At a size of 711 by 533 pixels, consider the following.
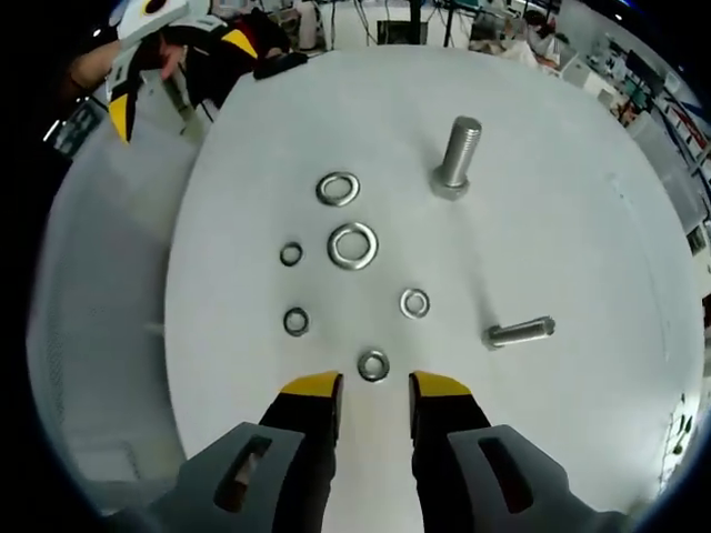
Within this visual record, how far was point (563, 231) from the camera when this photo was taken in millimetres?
158

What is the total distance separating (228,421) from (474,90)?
47.5 cm

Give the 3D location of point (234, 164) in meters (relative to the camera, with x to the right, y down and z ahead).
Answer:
(-0.137, -0.114, 0.205)

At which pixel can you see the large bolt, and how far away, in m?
[457, 156], 0.138 m

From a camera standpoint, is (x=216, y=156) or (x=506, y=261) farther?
(x=216, y=156)

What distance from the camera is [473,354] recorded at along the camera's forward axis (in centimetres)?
13.1

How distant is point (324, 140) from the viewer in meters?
0.205

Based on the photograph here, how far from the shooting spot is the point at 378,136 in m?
0.203

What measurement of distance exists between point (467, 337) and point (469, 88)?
1.144ft

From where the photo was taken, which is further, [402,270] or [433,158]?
[433,158]

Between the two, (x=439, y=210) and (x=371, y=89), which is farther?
(x=371, y=89)

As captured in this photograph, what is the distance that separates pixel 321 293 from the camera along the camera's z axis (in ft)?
0.496

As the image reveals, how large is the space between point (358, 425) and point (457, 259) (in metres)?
0.127

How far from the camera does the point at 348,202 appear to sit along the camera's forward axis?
0.574ft

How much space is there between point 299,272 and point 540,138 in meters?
0.329

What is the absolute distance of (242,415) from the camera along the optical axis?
0.405 ft

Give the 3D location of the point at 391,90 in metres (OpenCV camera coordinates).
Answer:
(0.036, -0.237, 0.240)

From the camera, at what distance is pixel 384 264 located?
156 millimetres
